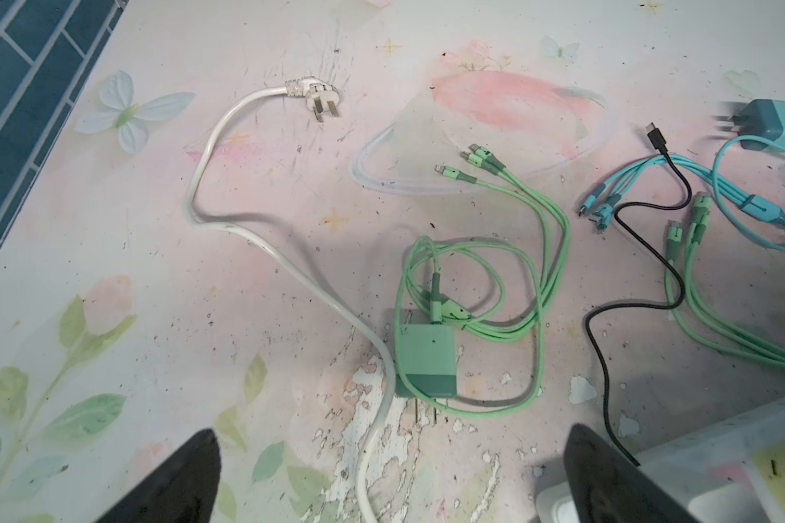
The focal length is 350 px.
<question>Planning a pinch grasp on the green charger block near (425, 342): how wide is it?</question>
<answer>Somewhere near 41 mm.</answer>
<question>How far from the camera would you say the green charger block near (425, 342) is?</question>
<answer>Looks like 245 mm.</answer>
